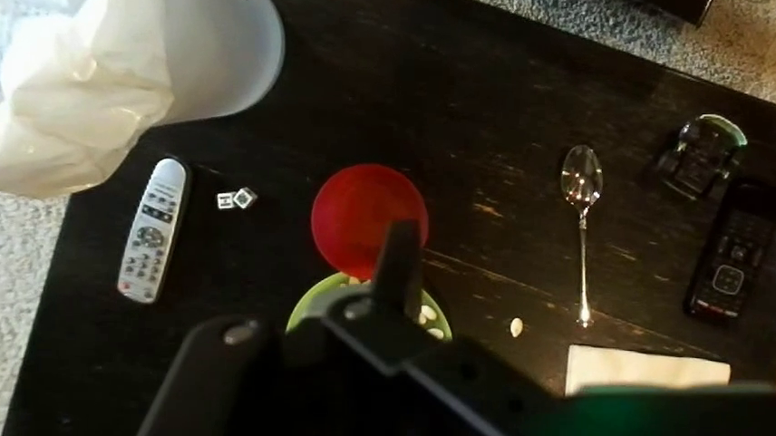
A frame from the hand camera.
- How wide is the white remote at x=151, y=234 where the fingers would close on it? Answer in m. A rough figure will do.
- 0.05 m
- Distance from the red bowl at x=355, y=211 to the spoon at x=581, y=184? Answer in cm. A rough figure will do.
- 24 cm
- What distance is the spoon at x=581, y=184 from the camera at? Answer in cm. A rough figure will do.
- 70 cm
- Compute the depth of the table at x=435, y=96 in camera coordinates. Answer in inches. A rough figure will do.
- 28 in
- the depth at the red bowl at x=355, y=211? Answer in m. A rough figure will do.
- 0.71 m
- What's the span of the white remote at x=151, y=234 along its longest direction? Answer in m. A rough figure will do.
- 0.17 m
